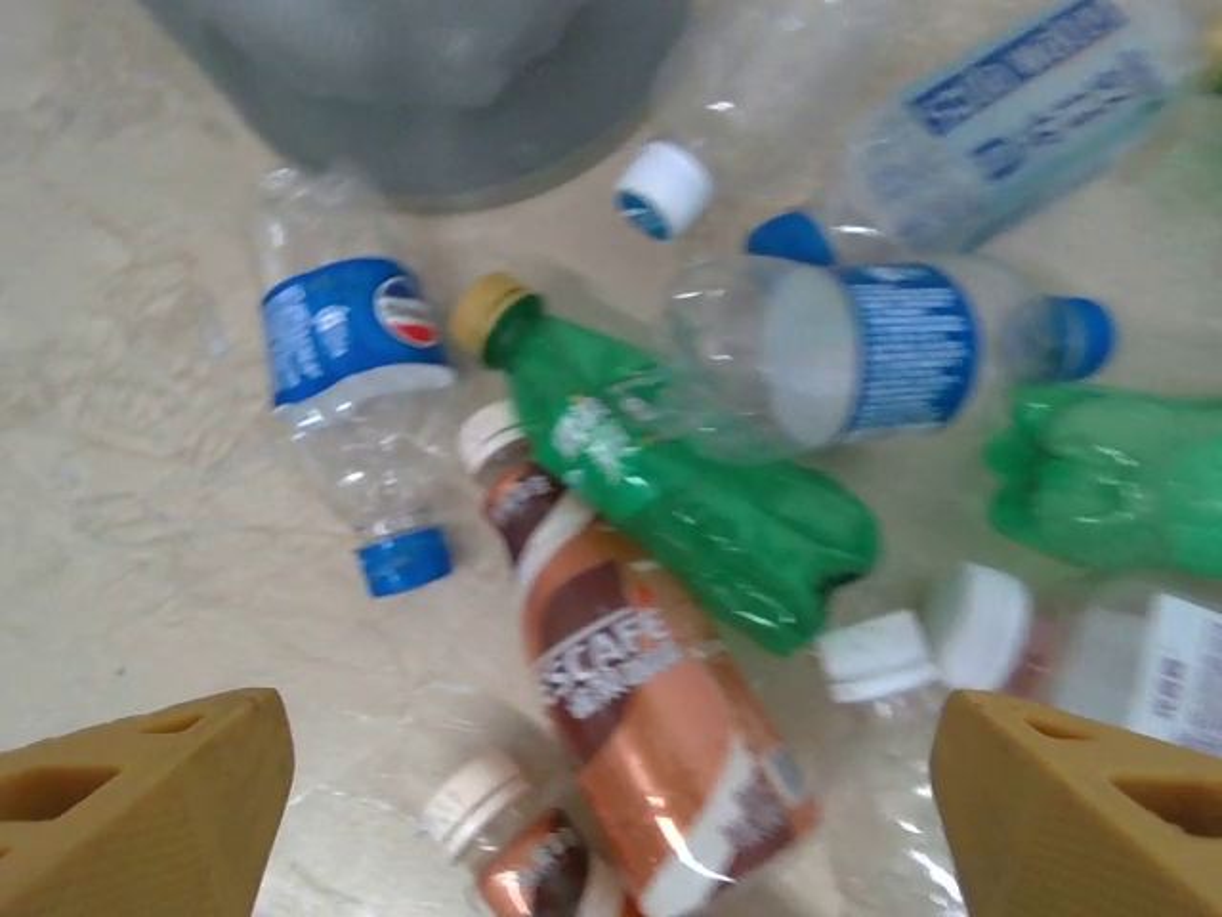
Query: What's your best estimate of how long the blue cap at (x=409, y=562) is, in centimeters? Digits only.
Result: 2.8
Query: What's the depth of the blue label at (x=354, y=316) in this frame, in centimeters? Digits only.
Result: 25.4
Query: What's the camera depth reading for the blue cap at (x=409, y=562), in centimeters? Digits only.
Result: 25.1
